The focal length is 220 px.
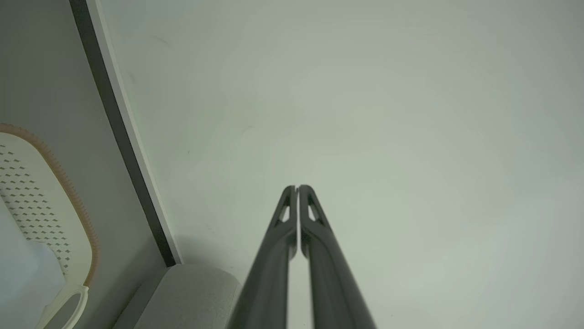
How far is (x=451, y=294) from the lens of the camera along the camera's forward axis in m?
0.919

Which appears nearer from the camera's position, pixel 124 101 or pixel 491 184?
pixel 124 101

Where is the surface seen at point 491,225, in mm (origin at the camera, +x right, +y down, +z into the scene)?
(680, 179, 740)

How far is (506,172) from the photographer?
25.40 inches

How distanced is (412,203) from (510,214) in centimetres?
35.0

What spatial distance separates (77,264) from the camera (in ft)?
1.228

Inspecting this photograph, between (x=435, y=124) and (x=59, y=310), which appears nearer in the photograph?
(x=59, y=310)

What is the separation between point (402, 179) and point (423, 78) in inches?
11.13

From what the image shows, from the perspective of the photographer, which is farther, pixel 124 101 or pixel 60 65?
pixel 124 101

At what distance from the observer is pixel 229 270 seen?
2.853 feet

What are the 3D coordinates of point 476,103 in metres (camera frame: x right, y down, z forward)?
(0.470, -0.178, 0.555)

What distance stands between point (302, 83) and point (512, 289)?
1.200 metres

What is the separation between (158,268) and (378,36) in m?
1.005

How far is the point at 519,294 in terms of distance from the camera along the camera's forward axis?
897 mm

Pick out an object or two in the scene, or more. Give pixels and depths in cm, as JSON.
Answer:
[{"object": "wall", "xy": [410, 114], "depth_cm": 57.3}]

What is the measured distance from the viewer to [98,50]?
1.649 ft

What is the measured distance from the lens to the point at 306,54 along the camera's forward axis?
0.511 m

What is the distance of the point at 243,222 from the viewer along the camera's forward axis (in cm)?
75.4
